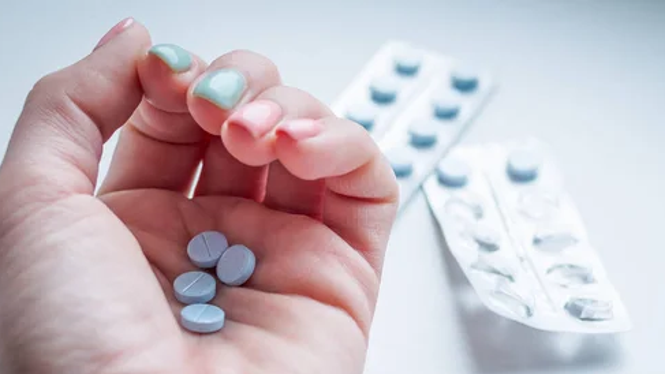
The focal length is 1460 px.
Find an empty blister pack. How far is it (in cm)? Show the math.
Pixel: (522, 238)
Opposite edges: (454, 150), (598, 331)
Size in the image = √((598 - 454)² + (331 - 150)²) = 231 px
True size ≈ 6.6 cm
Depth = focal length · true size / size in the image = 1460 · 6.6 / 231 = 41.7 cm
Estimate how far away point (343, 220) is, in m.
0.352
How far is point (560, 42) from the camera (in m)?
0.518
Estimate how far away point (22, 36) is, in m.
0.498
